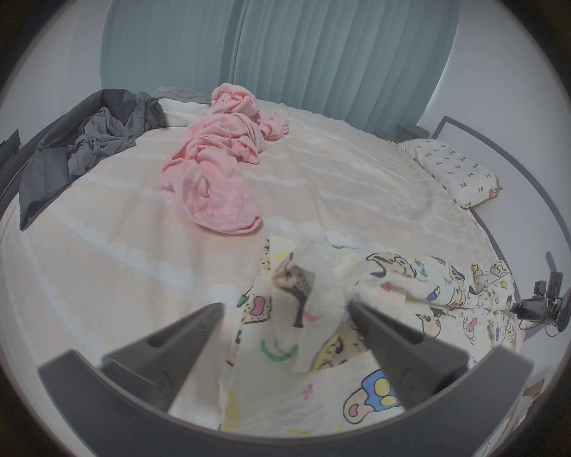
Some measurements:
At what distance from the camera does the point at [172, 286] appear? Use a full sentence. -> The z-distance from the camera to the point at [172, 286] is 3.6 inches.
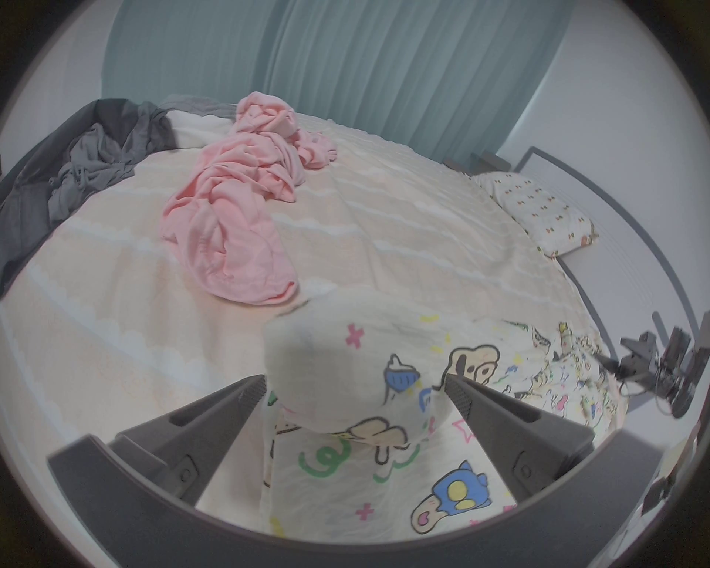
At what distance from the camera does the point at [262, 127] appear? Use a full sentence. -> The z-distance from the camera to the point at [262, 127] is 7.2 inches.
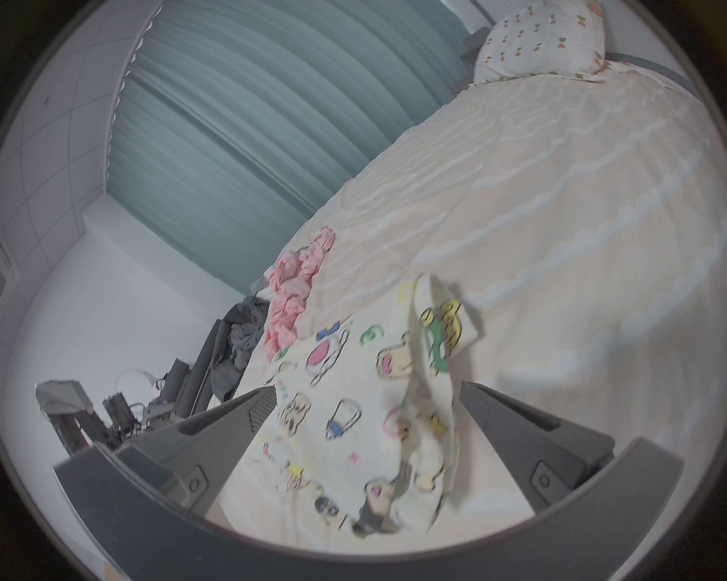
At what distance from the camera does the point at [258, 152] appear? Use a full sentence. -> The z-distance from the camera to the point at [258, 152] is 44.2 inches.
